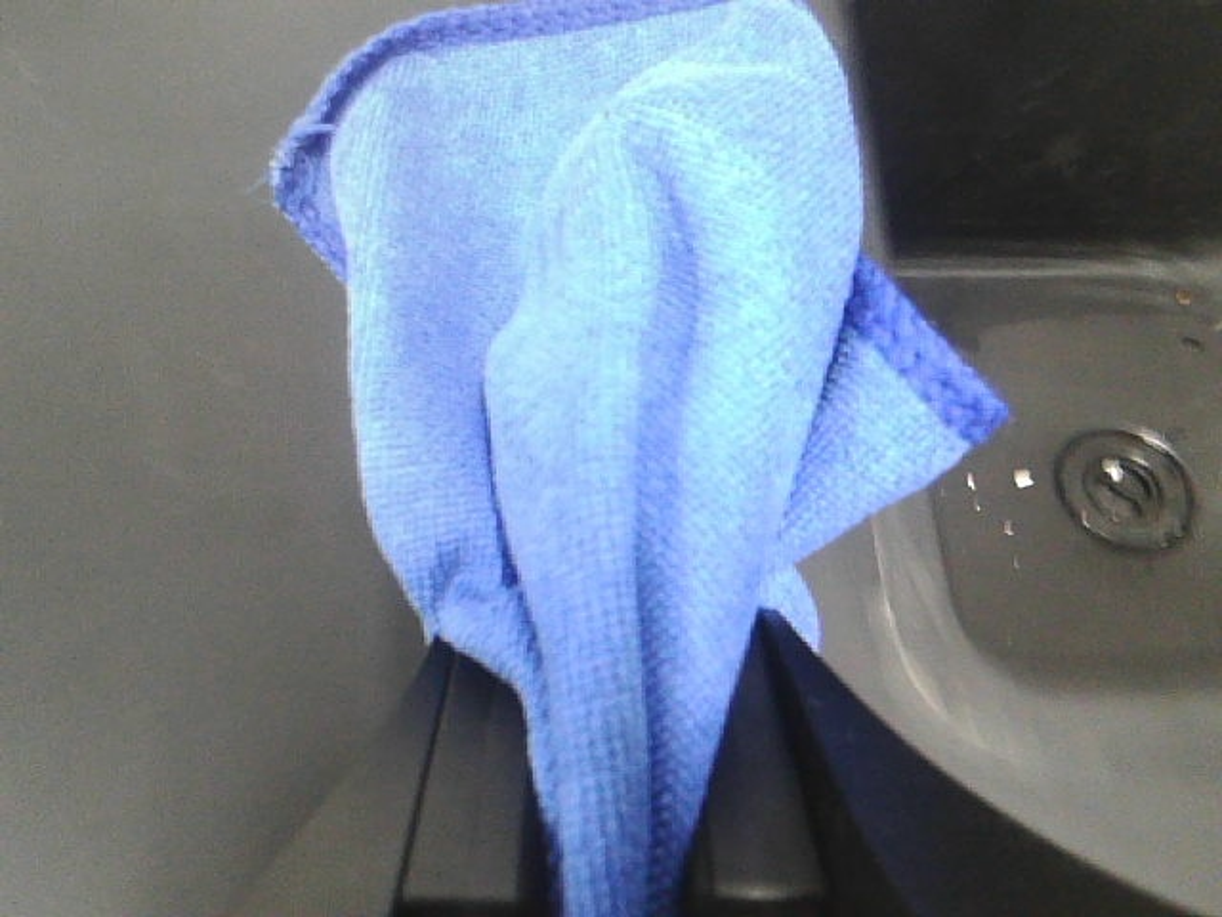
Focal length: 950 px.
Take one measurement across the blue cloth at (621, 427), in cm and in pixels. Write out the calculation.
True size ~ 6.8 cm
Edge pixels: (379, 544), (902, 292)
Size in the image = sqrt((902 - 379)**2 + (544 - 292)**2) = 581 px
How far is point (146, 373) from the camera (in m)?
0.382
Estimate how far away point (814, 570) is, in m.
0.368
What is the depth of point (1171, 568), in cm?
67.1
